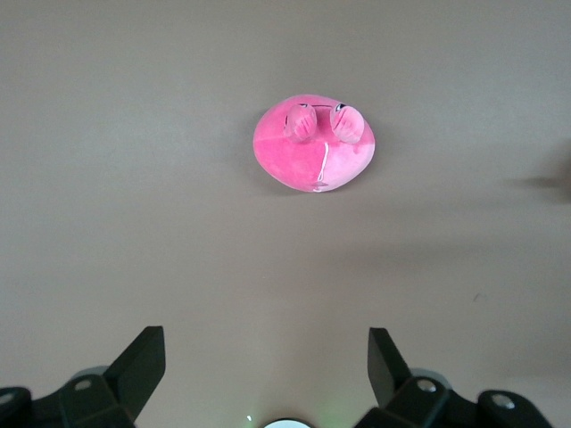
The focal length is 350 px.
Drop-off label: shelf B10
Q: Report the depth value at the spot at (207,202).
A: Maybe 63.3 centimeters.
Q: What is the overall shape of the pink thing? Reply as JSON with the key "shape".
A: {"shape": "oval"}
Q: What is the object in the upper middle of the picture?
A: a plush toy
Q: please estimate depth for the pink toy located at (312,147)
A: Estimated at 48.9 centimeters.
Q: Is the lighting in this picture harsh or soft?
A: The lighting is soft, with only faint shadows on the surface.
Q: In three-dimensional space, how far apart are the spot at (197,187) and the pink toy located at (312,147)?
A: Somewhere around 24.7 centimeters.
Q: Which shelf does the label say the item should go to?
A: The label says it should go to shelf B10.
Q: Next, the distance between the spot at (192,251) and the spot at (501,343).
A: Looks like 62.8 centimeters.
